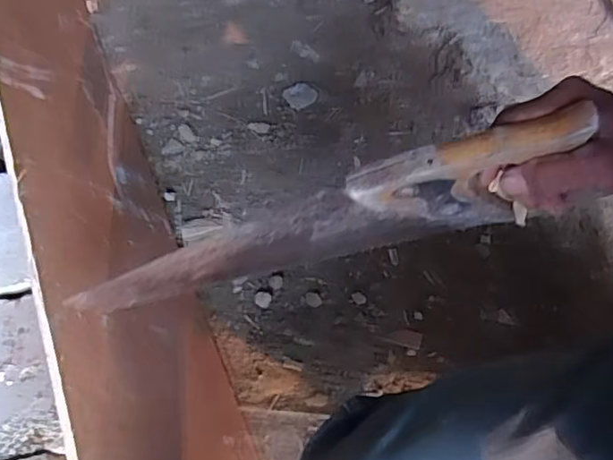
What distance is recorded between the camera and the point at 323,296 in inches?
31.85

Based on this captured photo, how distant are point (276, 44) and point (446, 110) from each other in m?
0.36

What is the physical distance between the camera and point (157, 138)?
1.01 m

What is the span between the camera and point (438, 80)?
0.92m

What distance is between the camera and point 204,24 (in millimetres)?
1115

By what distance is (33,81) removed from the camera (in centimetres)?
85.2

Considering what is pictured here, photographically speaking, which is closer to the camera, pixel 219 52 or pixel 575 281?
pixel 575 281

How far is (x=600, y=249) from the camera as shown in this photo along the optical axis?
2.381 ft

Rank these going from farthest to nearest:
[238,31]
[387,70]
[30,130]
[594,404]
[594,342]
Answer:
[238,31]
[387,70]
[30,130]
[594,342]
[594,404]

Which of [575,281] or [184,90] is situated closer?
[575,281]

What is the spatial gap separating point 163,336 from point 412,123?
50.3cm

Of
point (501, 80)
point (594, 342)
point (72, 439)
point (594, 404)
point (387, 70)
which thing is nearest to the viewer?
point (594, 404)

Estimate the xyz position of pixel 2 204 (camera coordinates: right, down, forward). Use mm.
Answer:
(-435, -38, 849)

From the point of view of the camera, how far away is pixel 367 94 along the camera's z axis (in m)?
0.97

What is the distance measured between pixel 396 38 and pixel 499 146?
0.69 metres

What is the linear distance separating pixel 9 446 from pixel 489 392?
549 millimetres

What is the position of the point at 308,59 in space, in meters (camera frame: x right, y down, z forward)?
(0.005, -0.310, 1.024)

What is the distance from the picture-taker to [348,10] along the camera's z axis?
3.534ft

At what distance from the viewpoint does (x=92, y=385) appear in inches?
22.48

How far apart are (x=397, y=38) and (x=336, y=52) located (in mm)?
111

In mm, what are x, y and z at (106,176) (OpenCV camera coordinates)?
(-284, -77, 835)

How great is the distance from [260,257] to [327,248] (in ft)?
0.19

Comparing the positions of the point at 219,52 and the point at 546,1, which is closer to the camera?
the point at 546,1
